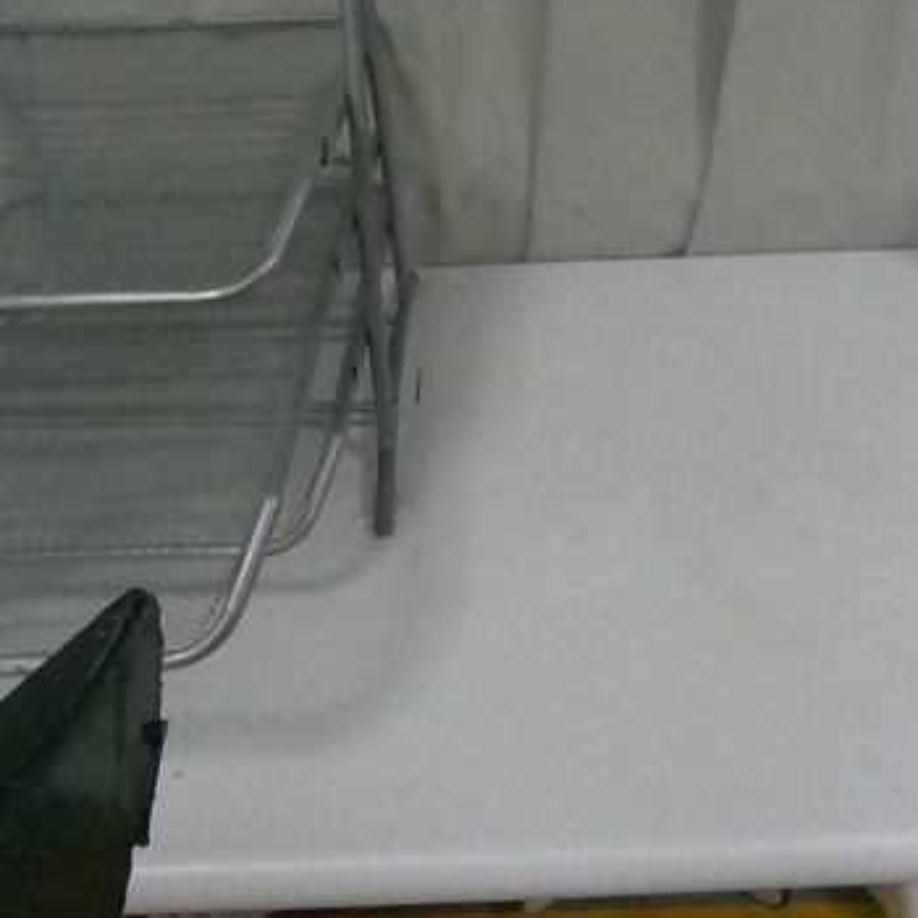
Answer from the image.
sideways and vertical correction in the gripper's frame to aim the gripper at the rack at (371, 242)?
left: 5.3 centimetres and down: 13.2 centimetres
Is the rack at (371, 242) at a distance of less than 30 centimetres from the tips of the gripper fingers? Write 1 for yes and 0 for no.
0
